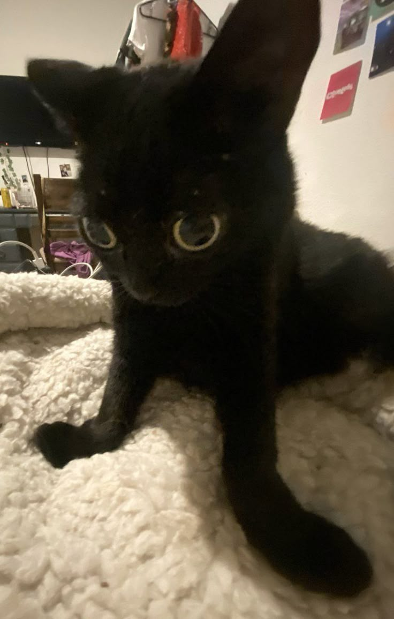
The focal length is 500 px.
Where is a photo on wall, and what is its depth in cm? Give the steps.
Location: (341, 92)
Opposite edges: (327, 120), (360, 60)
Size in pixels = sqrt((360 - 327)^2 + (120 - 60)^2) = 68 px
Physical size: about 15.0 cm
Distance from the camera = focal length * physical size / size in pixels = 500 * 15.0 / 68 = 110.3 cm
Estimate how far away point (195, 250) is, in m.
0.586
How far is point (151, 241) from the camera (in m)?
0.579
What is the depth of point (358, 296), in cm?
83.1
